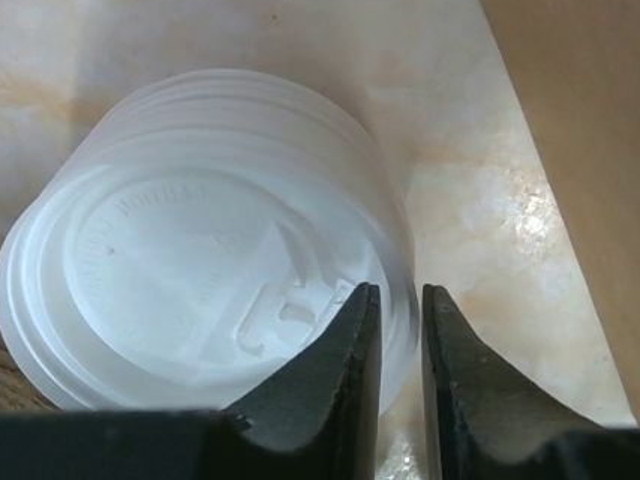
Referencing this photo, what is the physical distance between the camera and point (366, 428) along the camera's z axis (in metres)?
0.10

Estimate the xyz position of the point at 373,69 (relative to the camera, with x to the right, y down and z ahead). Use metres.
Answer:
(0.015, -0.046, 0.173)

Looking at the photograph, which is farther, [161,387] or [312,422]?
[161,387]

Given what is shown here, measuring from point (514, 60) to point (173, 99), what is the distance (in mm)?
85

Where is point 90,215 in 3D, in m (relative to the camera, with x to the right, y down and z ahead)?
(-0.049, -0.005, 0.146)

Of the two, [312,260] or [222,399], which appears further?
[222,399]

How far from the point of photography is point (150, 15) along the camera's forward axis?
169mm

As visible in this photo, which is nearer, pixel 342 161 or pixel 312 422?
pixel 312 422

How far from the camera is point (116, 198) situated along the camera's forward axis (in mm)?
143

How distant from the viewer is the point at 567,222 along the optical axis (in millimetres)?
192

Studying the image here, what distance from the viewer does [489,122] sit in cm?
18.0

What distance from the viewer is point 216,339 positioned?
16.4 cm

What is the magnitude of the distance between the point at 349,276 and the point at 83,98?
0.09m

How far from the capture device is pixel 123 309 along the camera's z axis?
161 mm

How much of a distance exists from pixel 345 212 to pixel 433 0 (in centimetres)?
6.4

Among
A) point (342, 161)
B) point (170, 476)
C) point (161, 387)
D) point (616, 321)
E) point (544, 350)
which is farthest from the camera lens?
point (544, 350)

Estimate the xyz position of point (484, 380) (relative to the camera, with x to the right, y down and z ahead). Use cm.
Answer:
(2.3, 1.9, 8.8)

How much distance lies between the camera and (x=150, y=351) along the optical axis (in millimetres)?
167

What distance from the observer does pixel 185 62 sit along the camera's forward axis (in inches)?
6.88

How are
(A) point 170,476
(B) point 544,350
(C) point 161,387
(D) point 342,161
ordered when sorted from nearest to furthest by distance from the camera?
(A) point 170,476 → (D) point 342,161 → (C) point 161,387 → (B) point 544,350

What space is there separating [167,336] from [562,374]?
0.14 metres

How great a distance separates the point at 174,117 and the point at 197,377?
0.07m

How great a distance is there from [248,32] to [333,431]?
0.411 feet
